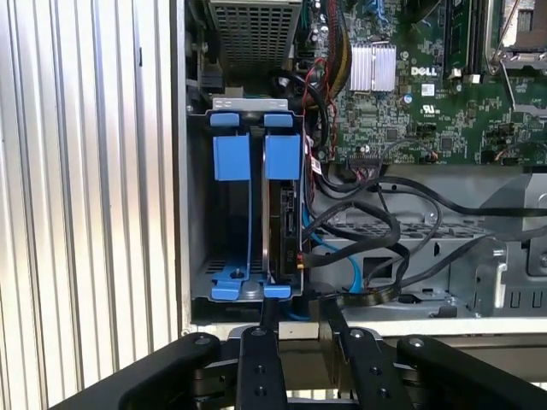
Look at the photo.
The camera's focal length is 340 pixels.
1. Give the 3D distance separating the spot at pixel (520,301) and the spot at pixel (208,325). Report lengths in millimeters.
approximately 257 millimeters
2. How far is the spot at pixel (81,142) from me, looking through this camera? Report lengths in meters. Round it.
approximately 0.34 meters
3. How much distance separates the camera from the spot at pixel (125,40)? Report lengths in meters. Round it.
approximately 0.34 meters
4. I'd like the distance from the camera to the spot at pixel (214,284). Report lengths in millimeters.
approximately 221 millimeters
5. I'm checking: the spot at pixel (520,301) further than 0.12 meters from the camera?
yes
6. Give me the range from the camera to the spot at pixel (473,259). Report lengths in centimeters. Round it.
approximately 25 centimeters
